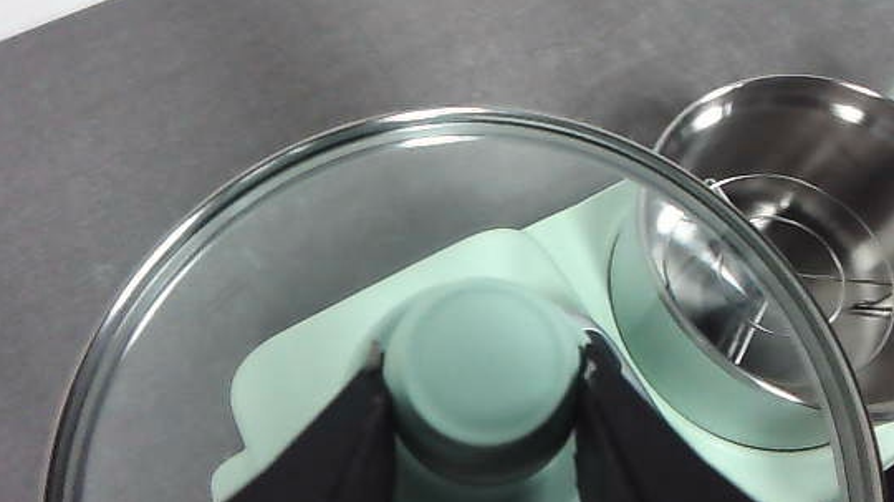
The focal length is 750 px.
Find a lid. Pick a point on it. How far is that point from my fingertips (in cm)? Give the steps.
Where the fingertips would meet: pixel (490, 375), depth ≈ 12.3 cm
Lid: pixel (384, 226), depth ≈ 44.5 cm
Forward = object depth − fingertip depth = 44.5 − 12.3 = 32.2 cm
Right of the fingertips ≈ -6.0 cm
Down from the fingertips ≈ -1.1 cm
Straight-line distance = √(forward² + right² + down²) = √(32.2² + (-6.0)² + (-1.1)²) = 32.8 cm
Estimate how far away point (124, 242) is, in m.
0.459
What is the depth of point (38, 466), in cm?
40.1
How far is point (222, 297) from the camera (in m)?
0.453
